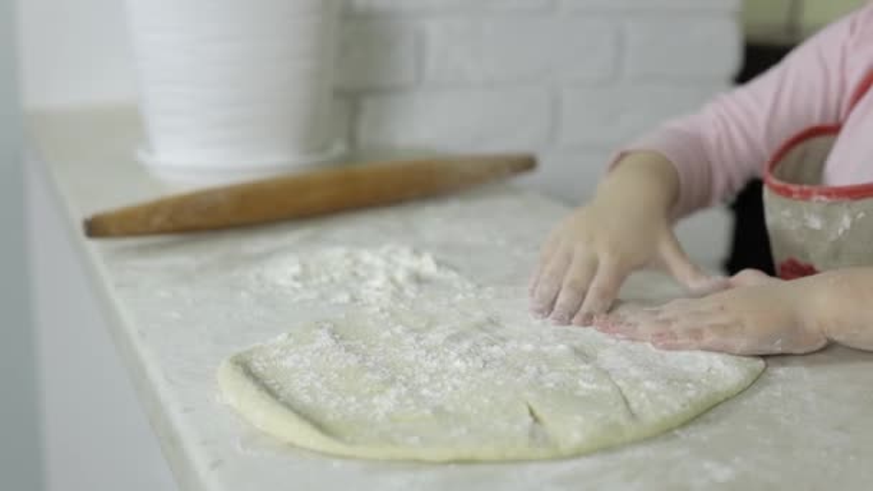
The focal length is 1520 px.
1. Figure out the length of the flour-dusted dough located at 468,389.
309 millimetres
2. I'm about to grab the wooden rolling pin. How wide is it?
34 millimetres
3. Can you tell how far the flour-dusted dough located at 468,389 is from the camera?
880 millimetres
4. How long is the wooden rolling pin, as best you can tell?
361 millimetres
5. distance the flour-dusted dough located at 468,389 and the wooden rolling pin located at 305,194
375 millimetres
